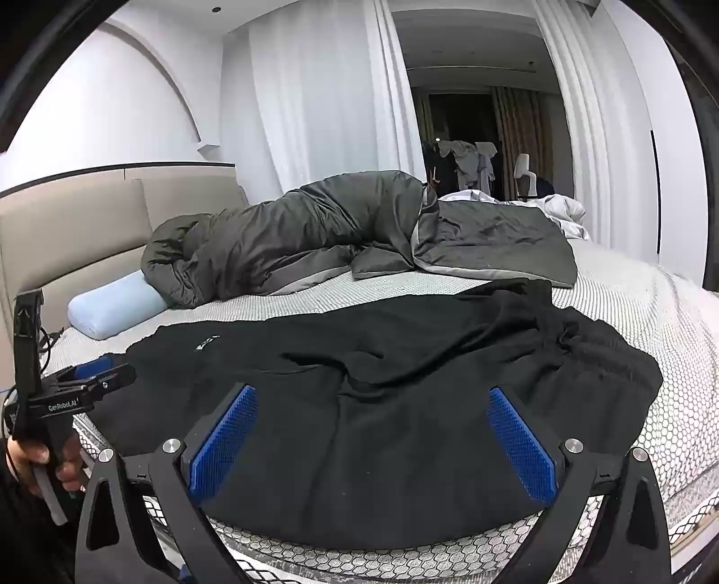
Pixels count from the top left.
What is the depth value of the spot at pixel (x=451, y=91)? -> 3175 millimetres
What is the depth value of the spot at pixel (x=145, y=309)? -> 652 millimetres
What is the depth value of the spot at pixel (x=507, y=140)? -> 3273 millimetres
